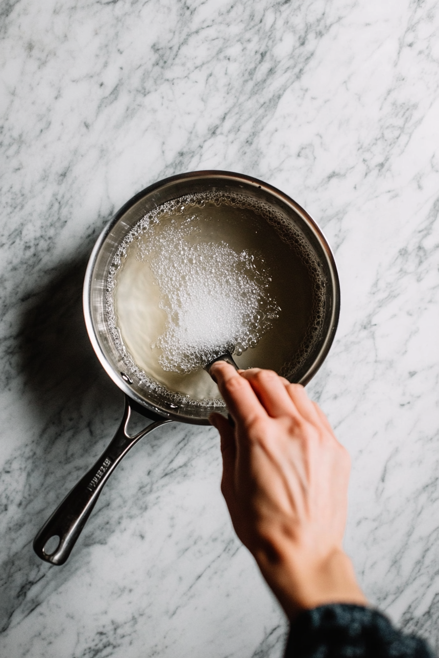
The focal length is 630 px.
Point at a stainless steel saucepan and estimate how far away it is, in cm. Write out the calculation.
Location: (115, 365)
Endpoints: (36, 552), (260, 181)
Size in the image = √((260 - 36)² + (552 - 181)²) = 433 px
Physical size ≈ 34.1 cm
Distance = focal length · physical size / size in the image = 630 · 34.1 / 433 = 49.6 cm
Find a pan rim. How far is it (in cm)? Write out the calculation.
Location: (207, 176)
Endpoints: (88, 334), (323, 233)
Size in the image = √((323 - 88)² + (334 - 233)²) = 256 px
Physical size ≈ 19.9 cm
Distance = focal length · physical size / size in the image = 630 · 19.9 / 256 = 49.0 cm
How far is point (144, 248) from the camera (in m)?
0.514
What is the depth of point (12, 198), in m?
0.539
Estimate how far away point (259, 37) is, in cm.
55.0
